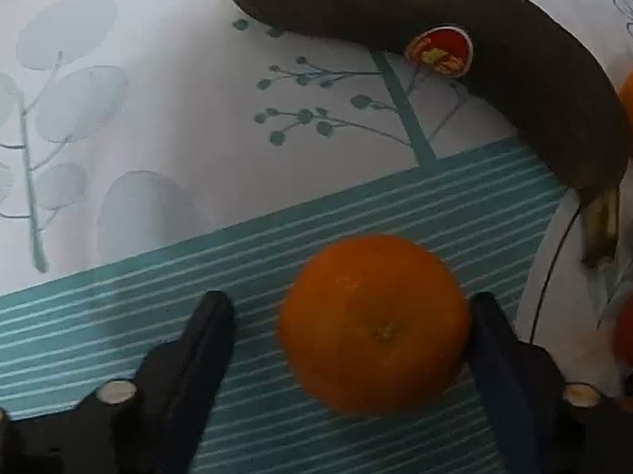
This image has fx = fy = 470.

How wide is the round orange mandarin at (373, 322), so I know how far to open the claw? roughly 44 millimetres
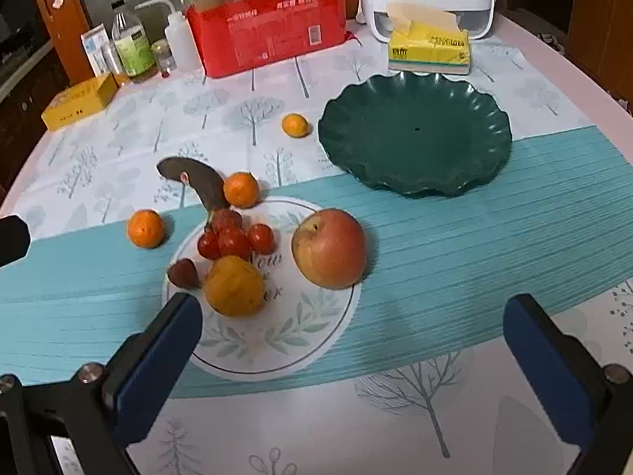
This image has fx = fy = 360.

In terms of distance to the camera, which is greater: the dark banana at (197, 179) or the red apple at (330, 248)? the dark banana
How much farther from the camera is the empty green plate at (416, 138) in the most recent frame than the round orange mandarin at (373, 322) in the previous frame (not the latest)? 346 millimetres
